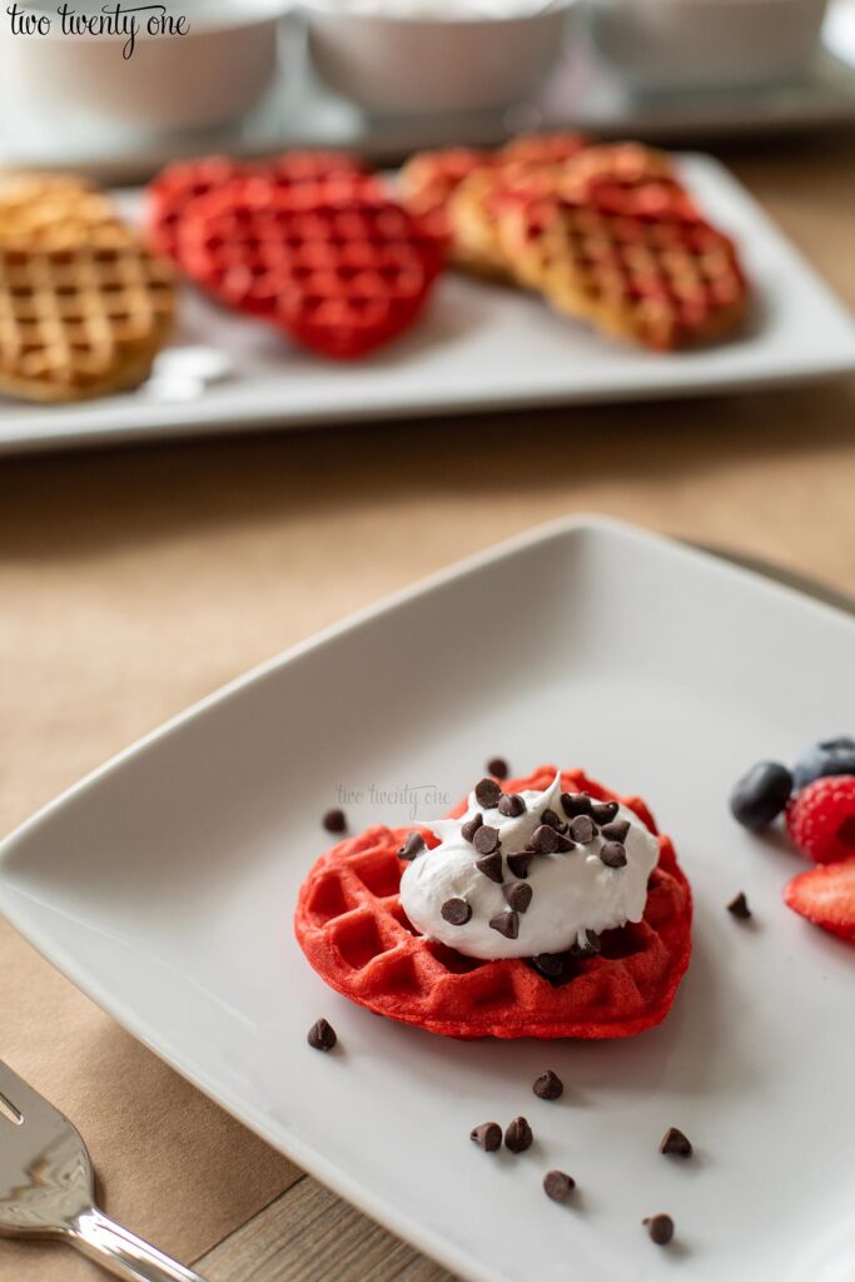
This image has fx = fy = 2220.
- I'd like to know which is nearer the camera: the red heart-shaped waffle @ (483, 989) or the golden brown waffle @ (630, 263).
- The red heart-shaped waffle is closer.
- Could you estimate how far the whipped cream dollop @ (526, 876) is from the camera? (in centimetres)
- Looks like 49.3cm.
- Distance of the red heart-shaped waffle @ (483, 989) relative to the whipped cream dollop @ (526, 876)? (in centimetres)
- My estimate is 2.6cm.
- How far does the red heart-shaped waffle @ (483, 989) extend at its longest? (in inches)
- It's about 3.4in long.
